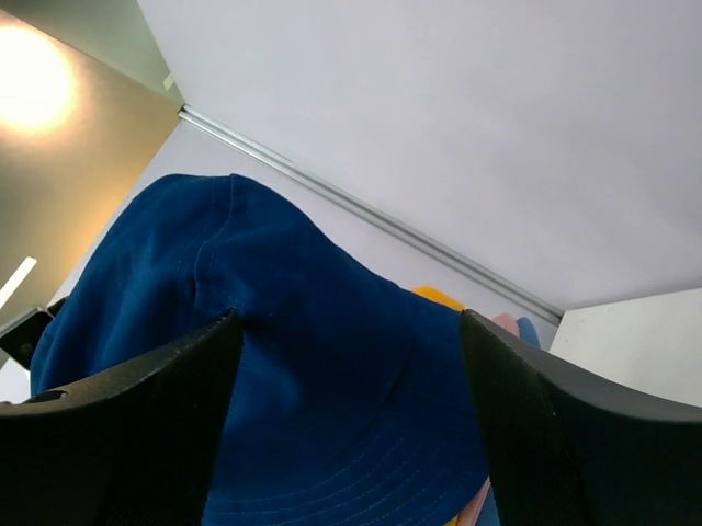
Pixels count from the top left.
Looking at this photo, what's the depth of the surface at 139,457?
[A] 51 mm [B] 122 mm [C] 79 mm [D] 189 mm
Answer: [C]
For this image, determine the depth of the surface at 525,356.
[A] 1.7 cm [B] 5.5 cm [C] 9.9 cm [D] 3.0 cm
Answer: [C]
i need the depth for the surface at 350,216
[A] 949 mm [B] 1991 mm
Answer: [A]
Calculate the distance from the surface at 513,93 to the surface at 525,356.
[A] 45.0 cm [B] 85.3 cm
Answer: [A]
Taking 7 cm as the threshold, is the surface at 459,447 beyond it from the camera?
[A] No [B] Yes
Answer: [B]
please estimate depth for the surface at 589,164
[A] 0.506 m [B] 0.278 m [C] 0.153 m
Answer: [A]
